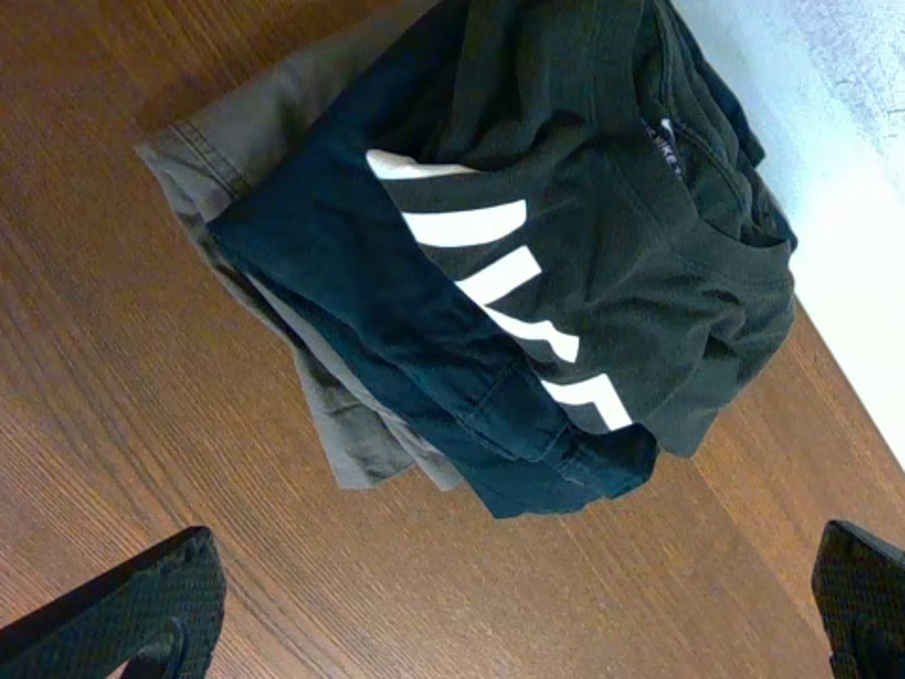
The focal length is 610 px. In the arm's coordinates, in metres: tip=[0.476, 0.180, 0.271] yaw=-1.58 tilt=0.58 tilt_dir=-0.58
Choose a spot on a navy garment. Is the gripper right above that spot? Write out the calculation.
Navy garment: pixel (389, 304)
Where the gripper would land: (363, 412)
Error right in the picture ~ 0.005 m
Error up in the picture ~ 0.055 m
Picture right, in the arm's axes = (cos(yaw), sin(yaw)) = (cos(-1.58), sin(-1.58)) = (-0.009, -1.000)
Picture up, in the arm's axes = (-sin(yaw), cos(yaw)) = (1.000, -0.009)
Move = error right * picture right + error up * picture up = 0.005 * (-0.009, -1.000) + 0.055 * (1.000, -0.009) = (0.055, -0.005) m
Goal = tip + move = (0.476, 0.180) + (0.055, -0.005) = (0.531, 0.175) m
Distance to move = sqrt(0.055**2 + (-0.005)**2) = 0.055 m
Lined up (within 0.02 m)? 0.055 >= 0.02, so no
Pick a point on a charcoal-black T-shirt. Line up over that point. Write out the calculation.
Charcoal-black T-shirt: pixel (579, 227)
Where the gripper would land: (363, 412)
Error right in the picture ~ 0.081 m
Error up in the picture ~ 0.089 m
Picture right, in the arm's axes = (cos(yaw), sin(yaw)) = (cos(-1.58), sin(-1.58)) = (-0.009, -1.000)
Picture up, in the arm's axes = (-sin(yaw), cos(yaw)) = (1.000, -0.009)
Move = error right * picture right + error up * picture up = 0.081 * (-0.009, -1.000) + 0.089 * (1.000, -0.009) = (0.088, -0.082) m
Goal = tip + move = (0.476, 0.180) + (0.088, -0.082) = (0.564, 0.098) m
Distance to move = sqrt(0.088**2 + (-0.082)**2) = 0.120 m
Already lined up (within 0.02 m)? 0.120 >= 0.02, so no
